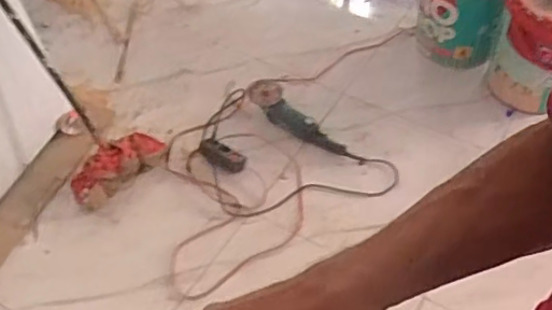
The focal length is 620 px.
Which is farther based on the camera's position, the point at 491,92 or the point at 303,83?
the point at 303,83

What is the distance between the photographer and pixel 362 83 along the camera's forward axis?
205.8 cm

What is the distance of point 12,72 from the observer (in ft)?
5.697

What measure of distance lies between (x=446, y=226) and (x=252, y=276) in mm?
1275

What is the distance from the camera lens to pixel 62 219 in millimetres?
1782

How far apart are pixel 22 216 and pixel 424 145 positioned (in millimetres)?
1148

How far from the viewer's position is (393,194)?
5.702 ft

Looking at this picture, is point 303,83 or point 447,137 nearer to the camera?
point 447,137

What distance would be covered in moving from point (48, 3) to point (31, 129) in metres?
0.721

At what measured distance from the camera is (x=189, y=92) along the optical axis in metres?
2.157

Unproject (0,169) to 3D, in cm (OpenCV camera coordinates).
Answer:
(-72.2, 3.4, 175.1)

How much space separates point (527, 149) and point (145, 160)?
5.095ft

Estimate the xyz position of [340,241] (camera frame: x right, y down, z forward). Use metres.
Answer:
(0.173, 0.227, 1.645)

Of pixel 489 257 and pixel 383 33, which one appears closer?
pixel 489 257

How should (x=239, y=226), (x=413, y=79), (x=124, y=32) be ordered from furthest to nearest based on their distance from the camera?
(x=124, y=32)
(x=413, y=79)
(x=239, y=226)

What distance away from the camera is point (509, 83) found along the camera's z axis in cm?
179.4

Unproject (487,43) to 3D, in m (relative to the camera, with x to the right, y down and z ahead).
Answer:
(0.700, -0.366, 1.961)

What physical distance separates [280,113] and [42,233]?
0.730m

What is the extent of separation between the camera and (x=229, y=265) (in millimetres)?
1651

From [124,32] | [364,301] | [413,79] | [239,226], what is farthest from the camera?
[124,32]

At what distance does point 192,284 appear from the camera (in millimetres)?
1625

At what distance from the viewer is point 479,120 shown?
1.867 metres

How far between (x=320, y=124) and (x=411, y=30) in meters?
0.563
